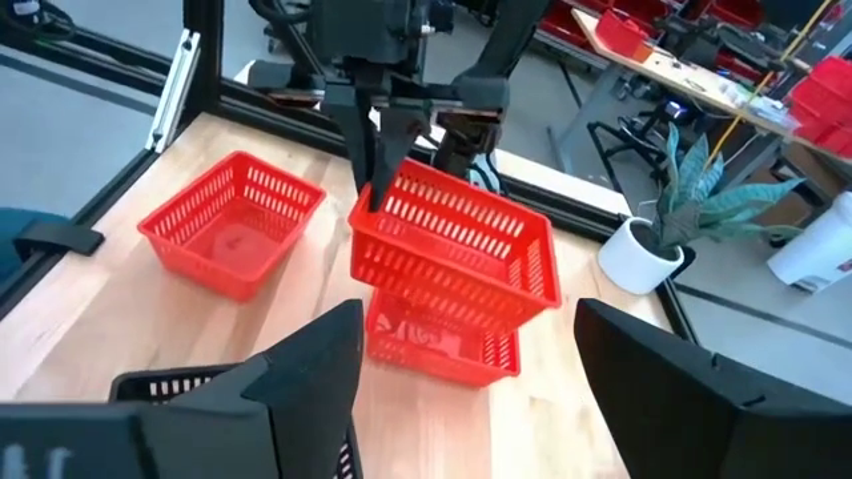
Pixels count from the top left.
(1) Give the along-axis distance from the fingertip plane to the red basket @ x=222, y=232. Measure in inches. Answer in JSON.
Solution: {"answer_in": 13.3}
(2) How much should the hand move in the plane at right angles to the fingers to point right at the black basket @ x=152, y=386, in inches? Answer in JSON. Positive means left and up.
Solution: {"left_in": 7.9, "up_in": -5.6}
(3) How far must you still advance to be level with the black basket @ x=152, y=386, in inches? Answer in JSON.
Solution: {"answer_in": 5.8}
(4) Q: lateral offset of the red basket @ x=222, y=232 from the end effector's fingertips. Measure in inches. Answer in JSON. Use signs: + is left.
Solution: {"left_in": 9.0}
